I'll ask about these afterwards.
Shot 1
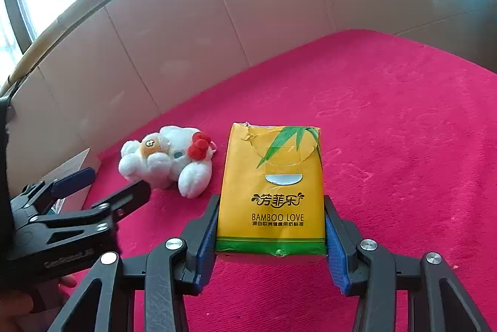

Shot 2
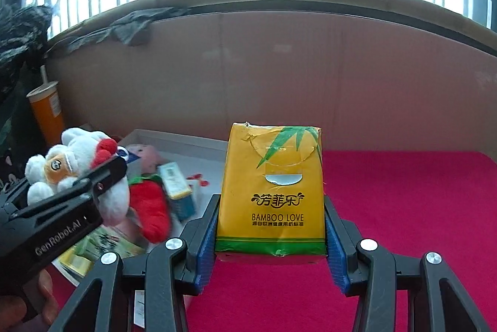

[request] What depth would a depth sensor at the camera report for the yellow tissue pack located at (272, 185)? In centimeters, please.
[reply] 10.2 cm
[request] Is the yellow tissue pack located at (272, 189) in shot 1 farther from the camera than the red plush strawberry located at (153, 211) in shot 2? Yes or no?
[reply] no
